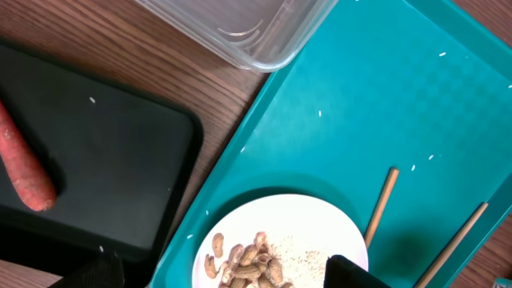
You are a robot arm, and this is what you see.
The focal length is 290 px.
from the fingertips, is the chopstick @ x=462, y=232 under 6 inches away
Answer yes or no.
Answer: No.
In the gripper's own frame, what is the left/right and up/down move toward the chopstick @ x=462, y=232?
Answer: 10.7 inches right, 5.7 inches down.
